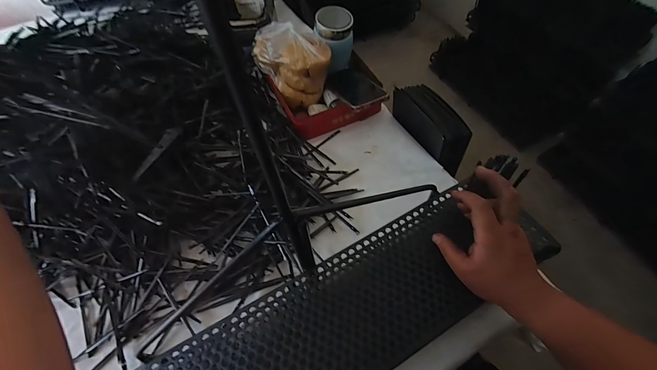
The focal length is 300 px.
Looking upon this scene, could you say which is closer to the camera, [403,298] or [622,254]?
[403,298]

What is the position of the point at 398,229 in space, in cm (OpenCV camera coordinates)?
(9.6, 6.1, 41.2)

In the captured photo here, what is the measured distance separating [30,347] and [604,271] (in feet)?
4.334

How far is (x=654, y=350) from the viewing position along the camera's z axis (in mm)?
290

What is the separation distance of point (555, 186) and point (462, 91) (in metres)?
0.652

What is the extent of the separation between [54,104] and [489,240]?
0.481 meters

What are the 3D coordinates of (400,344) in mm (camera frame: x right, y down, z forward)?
(82, 179, 337)

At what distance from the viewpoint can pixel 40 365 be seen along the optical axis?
0.193 m

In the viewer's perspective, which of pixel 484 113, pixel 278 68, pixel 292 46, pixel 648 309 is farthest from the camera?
pixel 484 113

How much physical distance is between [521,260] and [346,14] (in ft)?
1.713

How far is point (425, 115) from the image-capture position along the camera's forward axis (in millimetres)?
520

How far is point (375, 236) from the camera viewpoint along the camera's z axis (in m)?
0.405

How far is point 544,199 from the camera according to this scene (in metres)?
1.028

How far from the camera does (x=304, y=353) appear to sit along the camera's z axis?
336mm

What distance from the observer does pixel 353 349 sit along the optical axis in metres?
0.337

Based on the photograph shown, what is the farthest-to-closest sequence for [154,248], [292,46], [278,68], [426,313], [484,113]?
[484,113] > [278,68] > [292,46] > [154,248] > [426,313]

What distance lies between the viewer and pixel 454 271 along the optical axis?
349 mm

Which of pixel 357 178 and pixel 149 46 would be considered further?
pixel 149 46

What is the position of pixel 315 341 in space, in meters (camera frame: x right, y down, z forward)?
(-0.015, 0.178, 0.342)

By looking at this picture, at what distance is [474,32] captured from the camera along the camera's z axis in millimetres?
1322

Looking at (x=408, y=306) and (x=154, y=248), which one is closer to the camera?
(x=408, y=306)

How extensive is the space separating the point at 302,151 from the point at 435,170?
252 mm

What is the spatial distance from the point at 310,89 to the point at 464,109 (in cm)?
83.0
